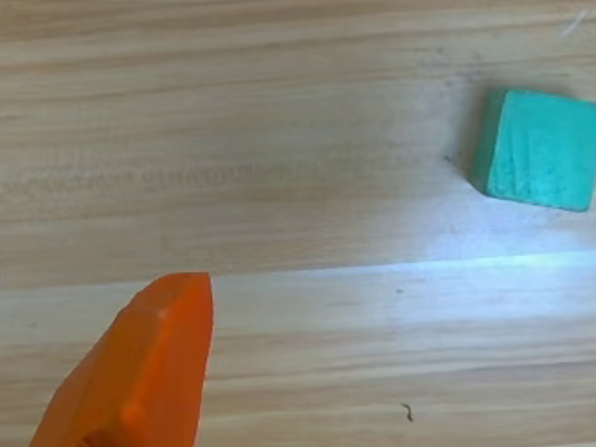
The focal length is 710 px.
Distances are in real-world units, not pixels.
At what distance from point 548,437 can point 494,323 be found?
0.062 metres

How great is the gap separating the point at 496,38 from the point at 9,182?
213 mm

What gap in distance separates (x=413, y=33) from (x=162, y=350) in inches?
8.51

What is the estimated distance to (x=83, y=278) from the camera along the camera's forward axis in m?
0.321

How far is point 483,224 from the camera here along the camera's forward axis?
0.985 ft

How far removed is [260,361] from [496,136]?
0.474 feet

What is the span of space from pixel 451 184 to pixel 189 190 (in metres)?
0.111

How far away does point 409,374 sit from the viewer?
314mm

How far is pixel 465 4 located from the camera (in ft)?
0.939

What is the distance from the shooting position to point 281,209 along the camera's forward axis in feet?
1.009

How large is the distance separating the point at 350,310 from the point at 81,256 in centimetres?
11.9

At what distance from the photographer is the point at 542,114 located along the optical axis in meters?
0.251

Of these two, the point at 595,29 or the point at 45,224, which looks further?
the point at 45,224

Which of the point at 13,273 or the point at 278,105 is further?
the point at 13,273

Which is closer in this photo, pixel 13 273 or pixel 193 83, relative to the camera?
pixel 193 83

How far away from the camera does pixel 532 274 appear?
0.302m

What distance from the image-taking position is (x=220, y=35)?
29.8 centimetres

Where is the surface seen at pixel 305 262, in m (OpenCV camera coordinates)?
(0.004, 0.017, 0.310)

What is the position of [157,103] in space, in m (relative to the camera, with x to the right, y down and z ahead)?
(-0.057, -0.049, 0.305)

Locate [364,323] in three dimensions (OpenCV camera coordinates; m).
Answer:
(0.030, 0.044, 0.312)

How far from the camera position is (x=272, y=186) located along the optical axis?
0.306m
